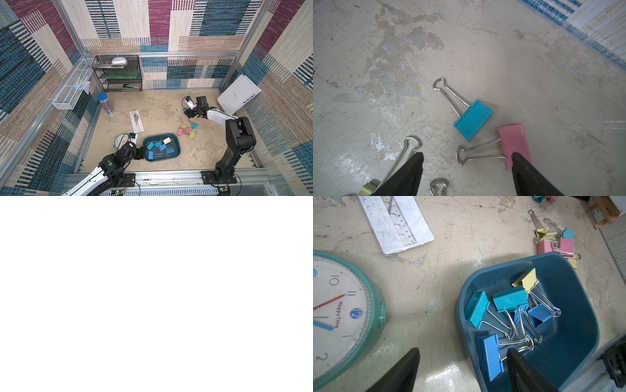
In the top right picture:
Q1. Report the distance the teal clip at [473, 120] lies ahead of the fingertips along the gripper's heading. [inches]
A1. Approx. 2.3 inches.

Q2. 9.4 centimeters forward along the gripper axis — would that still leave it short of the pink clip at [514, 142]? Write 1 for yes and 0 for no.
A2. 0

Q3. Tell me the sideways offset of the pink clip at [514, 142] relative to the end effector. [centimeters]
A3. About 6.2 centimeters right, I think.

